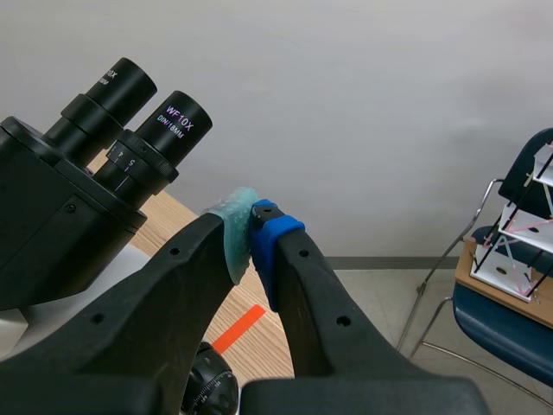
Find the distance between the dark blue chair near (510, 312) and the camera. I need it in centimeters. Return JSON.
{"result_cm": 94.0}
What's the 3D distance the surface at (294, 131) to the dark blue chair near (510, 312) in centimeters? Return JSON.
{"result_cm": 81.9}
Check which of the surface at (77, 26) and the surface at (534, 86) is farther from the camera. Return JSON.
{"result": "surface at (534, 86)"}
Which is closest to the camera between the surface at (437, 335) and the surface at (294, 131)? Return JSON.
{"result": "surface at (294, 131)"}
I want to know how far the surface at (458, 114) is from the camera. I need it in centimeters. Return JSON.
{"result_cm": 110.0}
